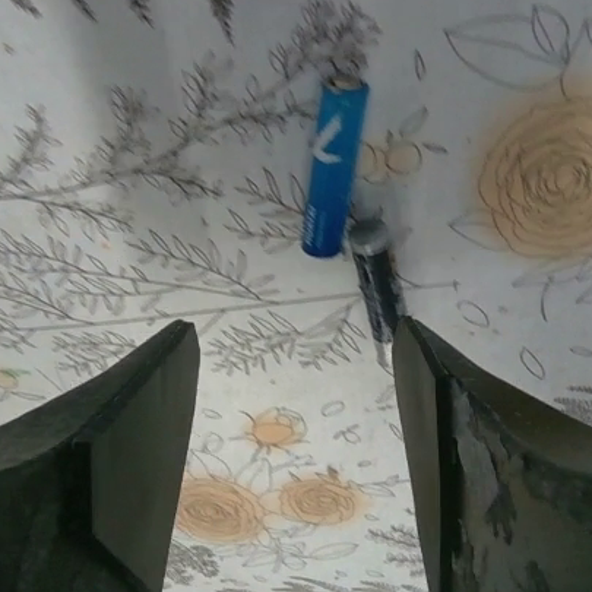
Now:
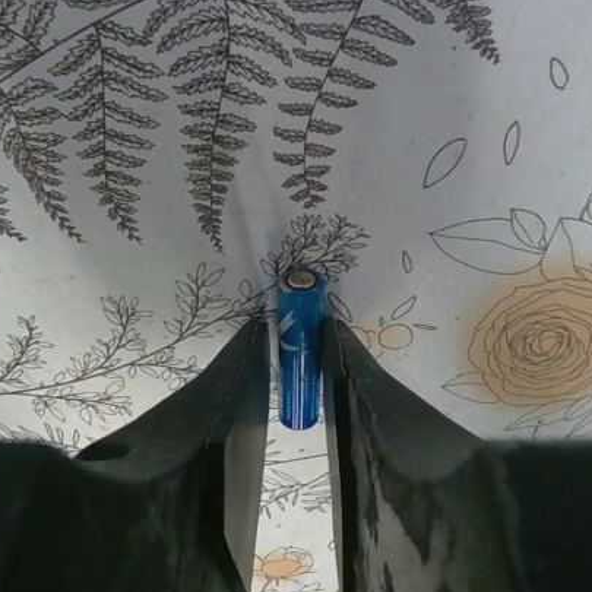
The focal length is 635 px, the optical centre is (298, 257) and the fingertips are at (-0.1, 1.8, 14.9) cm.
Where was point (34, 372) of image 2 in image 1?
[40, 173]
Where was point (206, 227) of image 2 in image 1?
[217, 9]
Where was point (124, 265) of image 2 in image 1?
[134, 50]
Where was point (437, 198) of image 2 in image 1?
out of view
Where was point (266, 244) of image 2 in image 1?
[276, 34]
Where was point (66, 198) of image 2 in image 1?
out of view
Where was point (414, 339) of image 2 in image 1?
[423, 163]
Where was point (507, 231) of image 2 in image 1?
[528, 35]
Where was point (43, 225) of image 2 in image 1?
out of view
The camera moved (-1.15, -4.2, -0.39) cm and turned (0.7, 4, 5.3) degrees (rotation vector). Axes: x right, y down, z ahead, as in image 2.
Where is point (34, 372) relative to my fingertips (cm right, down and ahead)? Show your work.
Match in image 1: (40, 173)
Lens distortion: small
Without the rotation = (40, 173) rotated by (-0.7, -4, -5.3) degrees = (-19, 205)
Shift in y = 205 - 372 = -167 px
Pixels from centre = 205 - 257 = -52 px
Depth = (focal length * move down - pixels from centre * move ahead) / shift = (635 * (-4.2) - (-52) * (-0.39)) / (-167) = (-2667 - 20.28) / (-167) = -2687.28 / (-167) = 16.1 cm
Right of the camera = (x - centre x) * depth / focal length = (34 - 298) * 16.1 / 635 = -6.7 cm
Down from the camera = (y - centre y) * depth / focal length = (372 - 257) * 16.1 / 635 = 2.9 cm
From the fingertips = (right, down, depth) - fingertips = (-6.7, 2.9, 16.1) - (-0.1, 1.8, 14.9) = (-6.6, 1.1, 1.2) cm
Is that point where the fingertips would close? no
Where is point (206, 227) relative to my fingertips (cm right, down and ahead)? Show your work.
Match in image 1: (217, 9)
Lens distortion: small
Without the rotation = (217, 9) rotated by (-0.7, -4, -5.3) degrees = (149, 25)
Shift in y = 25 - 227 = -202 px
Pixels from centre = 25 - 257 = -232 px
Depth = (focal length * move down - pixels from centre * move ahead) / shift = (635 * (-4.2) - (-232) * (-0.39)) / (-202) = (-2667 - 90.48) / (-202) = -2757.48 / (-202) = 13.7 cm
Right of the camera = (x - centre x) * depth / focal length = (206 - 298) * 13.7 / 635 = -2.0 cm
Down from the camera = (y - centre y) * depth / focal length = (227 - 257) * 13.7 / 635 = -0.6 cm
From the fingertips = (right, down, depth) - fingertips = (-2.0, -0.6, 13.7) - (-0.1, 1.8, 14.9) = (-1.9, -2.4, -1.2) cm
Is that point where the fingertips would close? no
